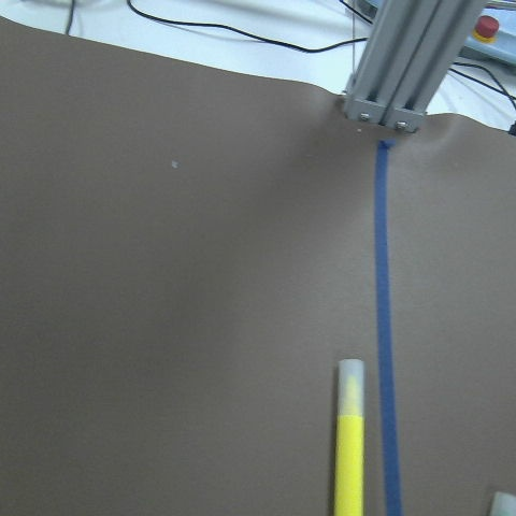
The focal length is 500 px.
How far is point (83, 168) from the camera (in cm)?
38.8
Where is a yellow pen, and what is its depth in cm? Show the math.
Position in the image: (350, 370)
Endpoints: (336, 437), (363, 437)
Apparent size = 363 − 336 = 27 px
Actual size ≈ 1.7 cm
Depth = focal length × actual size ÷ apparent size = 500 × 1.7 ÷ 27 = 31.5 cm
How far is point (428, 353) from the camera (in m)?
0.36
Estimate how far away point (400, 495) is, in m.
0.31
